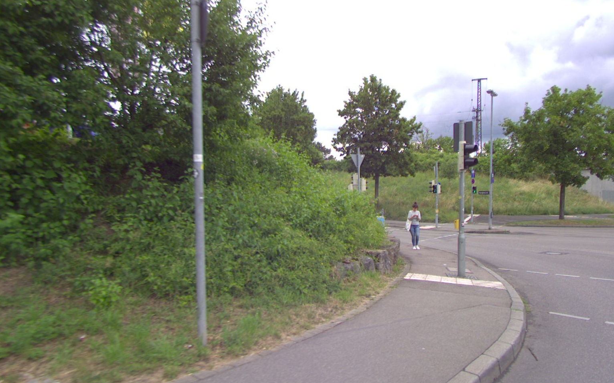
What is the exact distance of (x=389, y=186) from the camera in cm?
4742

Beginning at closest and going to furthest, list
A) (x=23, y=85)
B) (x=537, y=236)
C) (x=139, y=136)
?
(x=23, y=85) < (x=139, y=136) < (x=537, y=236)

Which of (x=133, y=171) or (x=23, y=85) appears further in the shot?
(x=133, y=171)

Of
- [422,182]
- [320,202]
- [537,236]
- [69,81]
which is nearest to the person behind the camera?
[69,81]

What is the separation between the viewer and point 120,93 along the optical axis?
17.8 feet

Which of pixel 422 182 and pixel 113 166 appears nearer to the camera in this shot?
pixel 113 166

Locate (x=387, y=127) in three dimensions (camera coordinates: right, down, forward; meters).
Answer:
(6.88, -5.24, 33.93)

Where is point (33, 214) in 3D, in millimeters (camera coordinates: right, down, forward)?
(-3232, 260, 4768)

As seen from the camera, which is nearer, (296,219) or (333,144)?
(296,219)

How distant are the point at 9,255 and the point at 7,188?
78 cm

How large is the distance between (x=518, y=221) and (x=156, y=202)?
29.9 m

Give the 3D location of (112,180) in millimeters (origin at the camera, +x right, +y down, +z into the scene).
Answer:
(-3088, -158, 6413)

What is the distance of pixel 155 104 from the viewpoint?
267 inches

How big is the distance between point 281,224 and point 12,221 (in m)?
3.43

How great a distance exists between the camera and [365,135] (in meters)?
35.4

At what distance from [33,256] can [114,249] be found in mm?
848

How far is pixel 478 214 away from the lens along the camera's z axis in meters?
32.2

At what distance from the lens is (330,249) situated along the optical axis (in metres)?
7.04

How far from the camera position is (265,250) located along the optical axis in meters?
5.75

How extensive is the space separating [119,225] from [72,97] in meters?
1.61

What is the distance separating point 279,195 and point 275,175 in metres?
1.40

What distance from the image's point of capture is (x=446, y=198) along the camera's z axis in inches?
1559

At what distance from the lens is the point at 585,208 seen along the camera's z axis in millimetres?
40563
